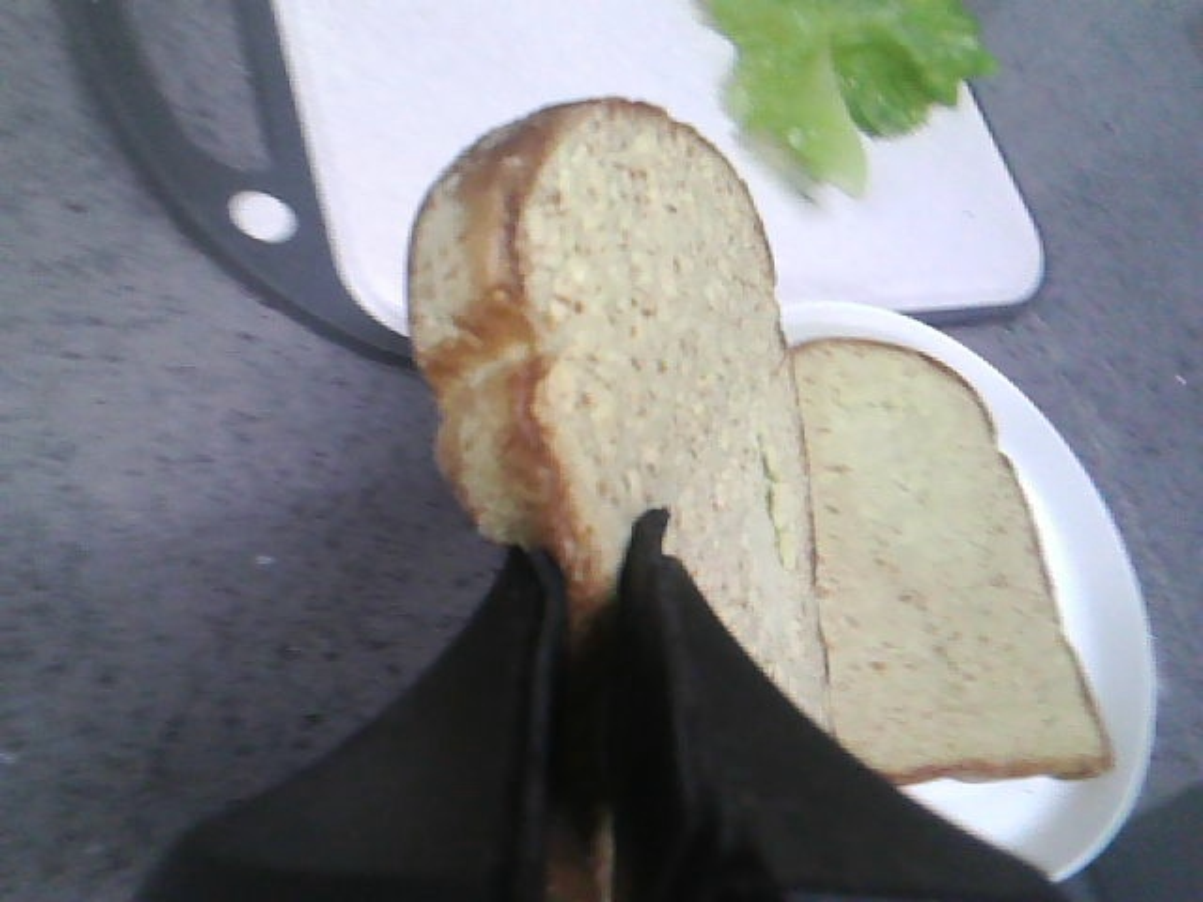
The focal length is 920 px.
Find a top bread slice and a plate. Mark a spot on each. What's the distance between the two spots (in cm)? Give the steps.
Top bread slice: at (959, 681), depth ≈ 27.6 cm
Plate: at (1055, 822), depth ≈ 28.0 cm
Gap across the image ≈ 5.3 cm
Depth gap = 28.0 - 27.6 = 0.4 cm
Straight-line distance = sqrt(gap across the image^2 + depth gap^2) = sqrt(5.3^2 + 0.4^2) = 5.3 cm
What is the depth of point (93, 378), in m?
0.238
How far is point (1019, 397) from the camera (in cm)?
34.2
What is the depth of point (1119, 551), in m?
0.327
